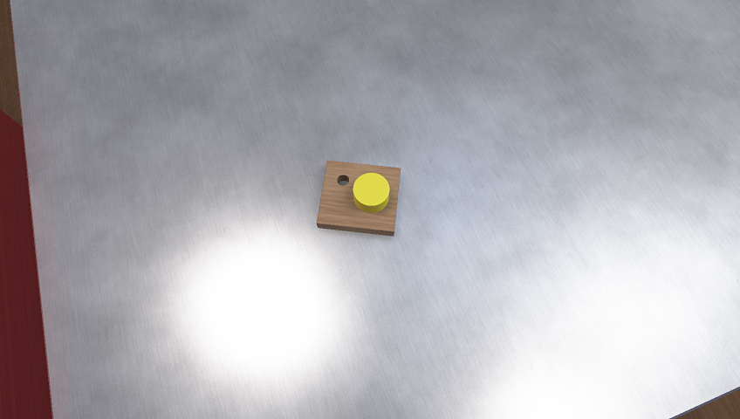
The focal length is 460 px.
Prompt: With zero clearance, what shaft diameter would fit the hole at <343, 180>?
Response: 1 cm

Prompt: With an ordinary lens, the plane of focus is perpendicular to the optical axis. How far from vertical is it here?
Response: 67 deg

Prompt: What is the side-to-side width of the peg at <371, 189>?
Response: 3 cm

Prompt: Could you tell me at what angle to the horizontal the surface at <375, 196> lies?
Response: 0 deg

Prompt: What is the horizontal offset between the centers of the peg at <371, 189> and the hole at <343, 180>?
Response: 3 cm

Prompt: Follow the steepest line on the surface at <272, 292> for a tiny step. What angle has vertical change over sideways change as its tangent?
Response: 0 deg

